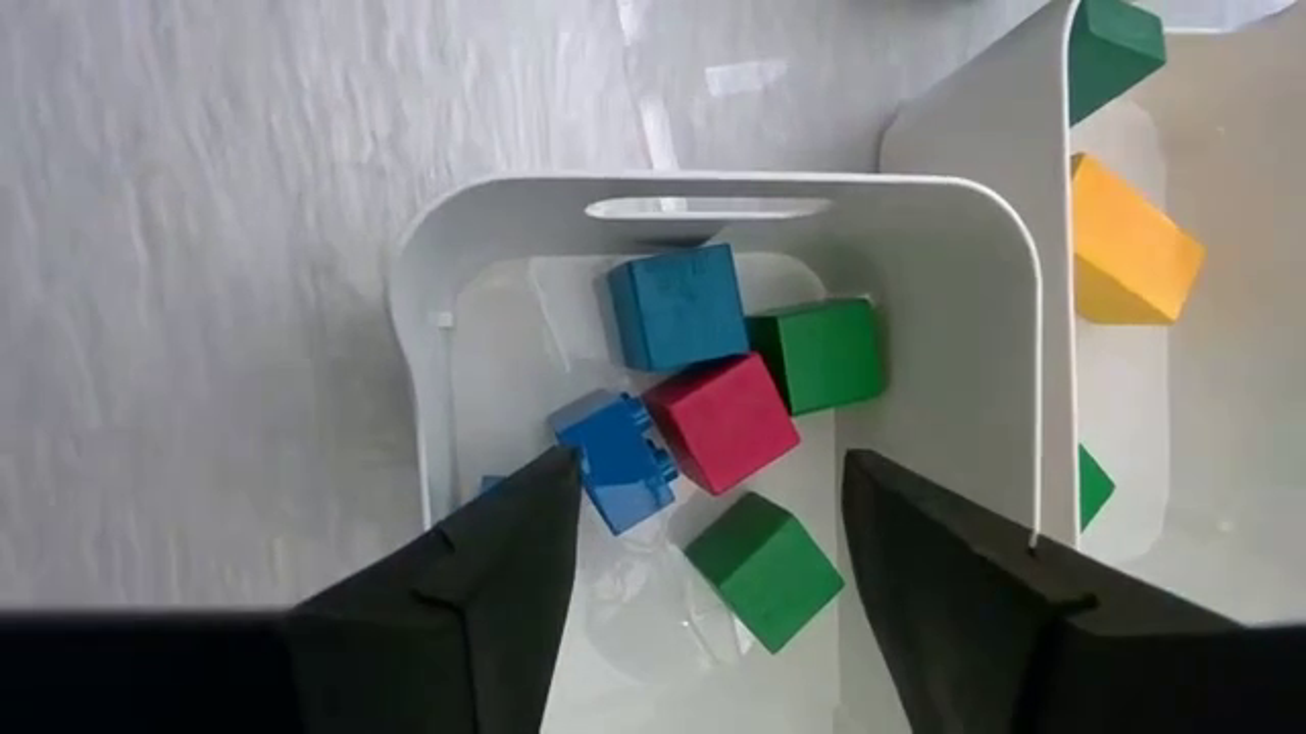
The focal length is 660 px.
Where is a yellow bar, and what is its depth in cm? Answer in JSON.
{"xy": [1127, 241], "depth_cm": 21.5}
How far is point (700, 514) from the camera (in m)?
0.217
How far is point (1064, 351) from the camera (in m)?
0.149
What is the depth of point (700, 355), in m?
0.182
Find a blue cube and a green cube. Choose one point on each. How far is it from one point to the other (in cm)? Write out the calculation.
Blue cube: at (678, 306), depth ≈ 18.1 cm
Green cube: at (819, 355), depth ≈ 19.0 cm
Offset across the image ≈ 4.3 cm
Depth offset = 19.0 - 18.1 = 0.9 cm
Total distance = √(offset across the image² + depth offset²) = √(4.3² + 0.9²) = 4.4 cm
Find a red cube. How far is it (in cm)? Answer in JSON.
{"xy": [719, 425], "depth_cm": 18.2}
